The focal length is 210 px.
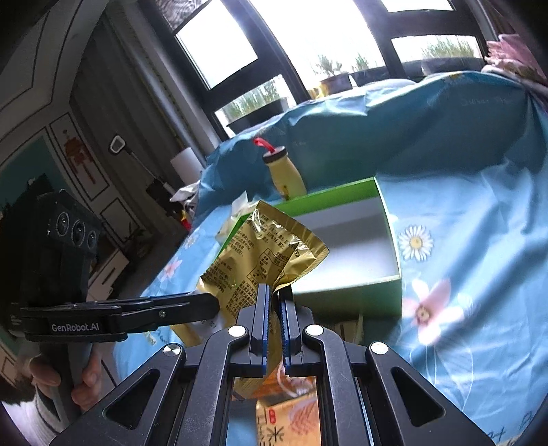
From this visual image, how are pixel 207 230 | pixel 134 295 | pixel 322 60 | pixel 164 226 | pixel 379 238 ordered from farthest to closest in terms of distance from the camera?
pixel 164 226 > pixel 134 295 > pixel 322 60 > pixel 207 230 > pixel 379 238

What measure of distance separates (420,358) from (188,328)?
211 mm

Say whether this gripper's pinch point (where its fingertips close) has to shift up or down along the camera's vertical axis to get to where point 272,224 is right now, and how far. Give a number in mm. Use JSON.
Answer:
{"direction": "up", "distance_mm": 44}

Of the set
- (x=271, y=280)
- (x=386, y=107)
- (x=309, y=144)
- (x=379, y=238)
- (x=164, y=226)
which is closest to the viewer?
(x=271, y=280)

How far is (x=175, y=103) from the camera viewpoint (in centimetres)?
116.1

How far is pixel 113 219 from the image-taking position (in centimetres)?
195.6

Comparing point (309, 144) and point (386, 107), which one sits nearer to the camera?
point (386, 107)

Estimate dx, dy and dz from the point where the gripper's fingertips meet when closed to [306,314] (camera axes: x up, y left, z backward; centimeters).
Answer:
(0.0, -1.5, 3.9)

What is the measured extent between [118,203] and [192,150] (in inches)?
60.72

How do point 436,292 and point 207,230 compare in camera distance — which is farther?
point 207,230

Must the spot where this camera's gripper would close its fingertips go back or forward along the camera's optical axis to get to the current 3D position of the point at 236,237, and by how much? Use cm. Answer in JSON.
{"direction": "forward", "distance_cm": 2.2}

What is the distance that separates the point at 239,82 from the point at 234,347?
1436 mm

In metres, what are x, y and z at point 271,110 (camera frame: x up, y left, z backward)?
(0.796, 0.002, -1.195)

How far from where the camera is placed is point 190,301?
0.129 meters

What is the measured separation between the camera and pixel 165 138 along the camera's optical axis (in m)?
1.276

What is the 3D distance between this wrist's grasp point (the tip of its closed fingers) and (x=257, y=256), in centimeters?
2.6

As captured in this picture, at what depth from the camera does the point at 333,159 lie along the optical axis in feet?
1.637

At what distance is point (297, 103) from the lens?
1063 millimetres

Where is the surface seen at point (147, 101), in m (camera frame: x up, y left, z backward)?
(0.956, 0.890, -1.096)

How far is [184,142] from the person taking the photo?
1.247 meters

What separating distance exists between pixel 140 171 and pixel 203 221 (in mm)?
1484

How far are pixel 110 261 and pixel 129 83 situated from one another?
5.556 feet

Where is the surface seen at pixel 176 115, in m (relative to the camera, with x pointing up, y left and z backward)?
(0.815, 0.652, -1.179)

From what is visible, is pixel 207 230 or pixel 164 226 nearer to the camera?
pixel 207 230

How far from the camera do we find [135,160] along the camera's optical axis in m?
1.218

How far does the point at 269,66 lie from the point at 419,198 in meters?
1.137

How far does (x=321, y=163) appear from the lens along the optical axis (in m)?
0.520
